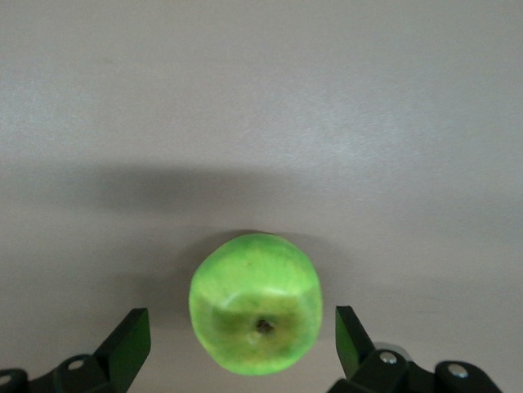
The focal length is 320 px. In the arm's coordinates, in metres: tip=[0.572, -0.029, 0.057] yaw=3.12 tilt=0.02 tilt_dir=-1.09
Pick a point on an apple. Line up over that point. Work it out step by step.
Apple: at (257, 303)
Where the gripper would land: (242, 313)
Offset right in the image ≈ 0.008 m
Offset up in the image ≈ 0.006 m
Image right, in the arm's axes = (cos(yaw), sin(yaw)) = (cos(3.12), sin(3.12)) = (-1.000, 0.022)
Image up, in the arm's axes = (-sin(yaw), cos(yaw)) = (-0.022, -1.000)
Move = offset right · image right + offset up · image up = 0.008 · (-1.000, 0.022) + 0.006 · (-0.022, -1.000) = (-0.008, -0.006) m
New position = tip + move = (0.572, -0.029) + (-0.008, -0.006) = (0.564, -0.035) m
Distance to move = √((-0.008)² + (-0.006)²) = 0.010 m
Lined up already (within 0.02 m)? 0.010 < 0.02, so yes
